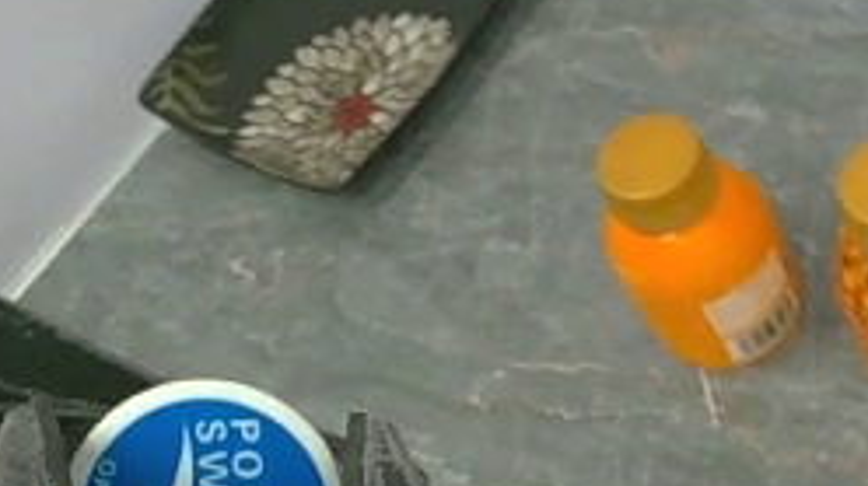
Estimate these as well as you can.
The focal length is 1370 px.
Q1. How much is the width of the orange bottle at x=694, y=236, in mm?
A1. 61

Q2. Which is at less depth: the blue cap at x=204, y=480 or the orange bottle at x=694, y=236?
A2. blue cap

